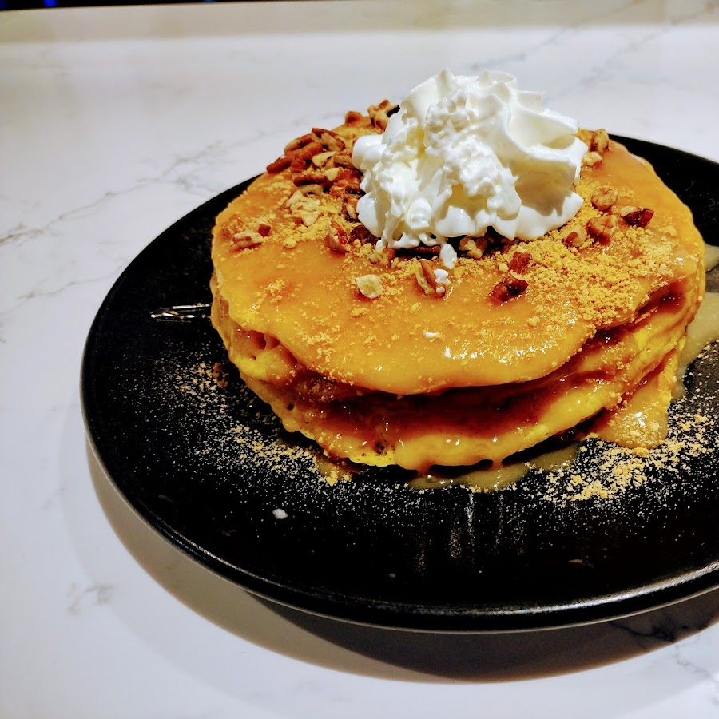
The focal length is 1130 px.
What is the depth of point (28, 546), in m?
0.371
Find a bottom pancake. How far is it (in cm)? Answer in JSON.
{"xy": [479, 409], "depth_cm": 36.4}
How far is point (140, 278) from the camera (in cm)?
42.9
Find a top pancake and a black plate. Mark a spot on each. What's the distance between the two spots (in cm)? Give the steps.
Top pancake: at (466, 315), depth ≈ 35.8 cm
Black plate: at (508, 535), depth ≈ 33.5 cm
Offset across the image ≈ 6.7 cm
Depth offset = 35.8 − 33.5 = 2.3 cm
Straight-line distance = √(offset across the image² + depth offset²) = √(6.7² + 2.3²) = 7.1 cm
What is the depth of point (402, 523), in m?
0.341
